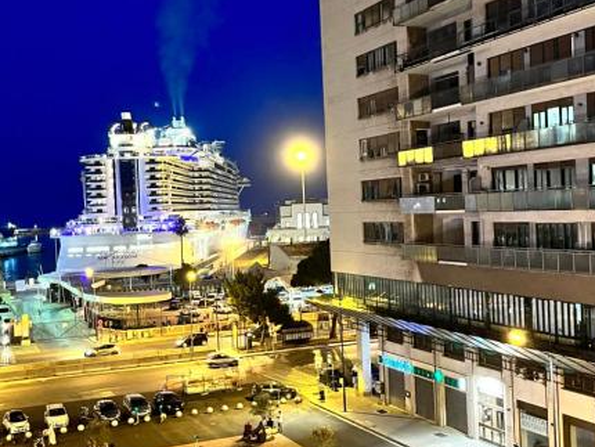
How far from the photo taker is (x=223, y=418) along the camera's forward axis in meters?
40.9

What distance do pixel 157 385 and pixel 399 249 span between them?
1970 centimetres

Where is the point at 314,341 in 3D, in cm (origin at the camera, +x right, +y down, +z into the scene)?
(149, 999, 6493)

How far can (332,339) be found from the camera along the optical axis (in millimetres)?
64596

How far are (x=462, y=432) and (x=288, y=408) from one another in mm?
10315

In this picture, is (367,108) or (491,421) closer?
(491,421)

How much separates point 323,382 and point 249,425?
12.1 m

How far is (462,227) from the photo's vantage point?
36.5 m

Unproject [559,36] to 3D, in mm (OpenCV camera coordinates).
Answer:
(9999, -7127, 28552)

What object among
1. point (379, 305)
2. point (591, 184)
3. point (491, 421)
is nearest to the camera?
point (591, 184)

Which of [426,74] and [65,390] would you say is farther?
[65,390]

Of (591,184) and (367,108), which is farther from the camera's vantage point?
(367,108)

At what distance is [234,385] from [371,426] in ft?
43.1

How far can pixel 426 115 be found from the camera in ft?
123

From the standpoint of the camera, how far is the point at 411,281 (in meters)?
39.2

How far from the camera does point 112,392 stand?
48471 mm

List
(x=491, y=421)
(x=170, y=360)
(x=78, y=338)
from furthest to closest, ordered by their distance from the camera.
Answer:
(x=78, y=338) → (x=170, y=360) → (x=491, y=421)

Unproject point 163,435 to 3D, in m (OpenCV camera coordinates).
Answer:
(-6.59, 10.48, 38.26)

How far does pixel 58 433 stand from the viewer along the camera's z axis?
39201 millimetres

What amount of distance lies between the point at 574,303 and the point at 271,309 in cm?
3692

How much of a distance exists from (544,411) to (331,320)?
38.9m

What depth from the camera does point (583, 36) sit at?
27.5m

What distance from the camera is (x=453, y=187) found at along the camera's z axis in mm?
37349
